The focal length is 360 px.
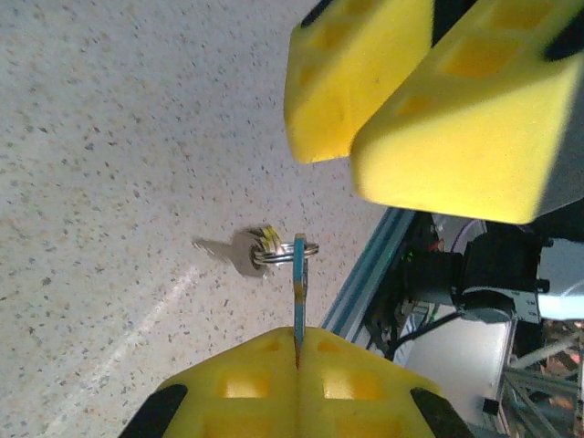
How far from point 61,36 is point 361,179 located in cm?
18.6

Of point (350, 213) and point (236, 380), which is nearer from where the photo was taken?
point (236, 380)

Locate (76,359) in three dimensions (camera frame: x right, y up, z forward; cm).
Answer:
(-11.1, -7.2, 18.0)

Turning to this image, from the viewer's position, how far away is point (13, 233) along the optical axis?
162mm

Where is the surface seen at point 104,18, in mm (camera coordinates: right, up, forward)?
(-102, 109, 191)

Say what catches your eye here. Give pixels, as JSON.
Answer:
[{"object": "silver key", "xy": [239, 253]}]

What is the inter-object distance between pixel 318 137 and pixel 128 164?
149mm

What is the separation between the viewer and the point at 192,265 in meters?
0.23

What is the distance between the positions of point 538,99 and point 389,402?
5.6 cm

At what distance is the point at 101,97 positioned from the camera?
0.19 meters

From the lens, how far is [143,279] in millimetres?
207

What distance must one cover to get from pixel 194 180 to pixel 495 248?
303mm

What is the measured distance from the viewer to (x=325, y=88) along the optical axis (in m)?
0.08

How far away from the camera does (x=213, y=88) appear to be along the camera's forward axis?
243 mm

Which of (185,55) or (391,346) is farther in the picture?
(391,346)

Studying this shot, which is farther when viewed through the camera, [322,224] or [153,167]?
[322,224]

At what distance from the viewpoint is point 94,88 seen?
0.615ft

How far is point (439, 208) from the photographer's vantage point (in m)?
0.07
